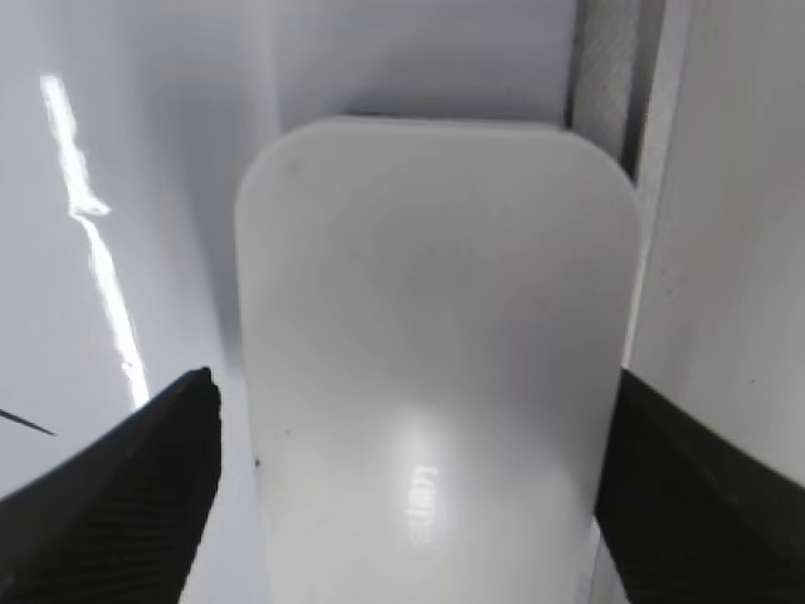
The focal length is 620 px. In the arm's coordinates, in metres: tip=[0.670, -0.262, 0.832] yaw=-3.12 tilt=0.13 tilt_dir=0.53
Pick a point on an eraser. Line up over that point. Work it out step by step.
Eraser: pixel (434, 341)
Going straight down, the gripper lands at: (399, 408)
Error right in the image ≈ 0.007 m
Error up in the image ≈ 0.025 m
Image right, in the arm's axes = (cos(yaw), sin(yaw)) = (cos(-3.12), sin(-3.12)) = (-1.000, -0.022)
Image up, in the arm's axes = (-sin(yaw), cos(yaw)) = (0.022, -1.000)
Move = error right × image right + error up × image up = 0.007 × (-1.000, -0.022) + 0.025 × (0.022, -1.000) = (-0.006, -0.025) m
New position = tip + move = (0.670, -0.262) + (-0.006, -0.025) = (0.664, -0.287) m
Distance to move = √((-0.006)² + (-0.025)²) = 0.026 m
Lined up already (within 0.02 m)? 0.026 ≥ 0.02, so no
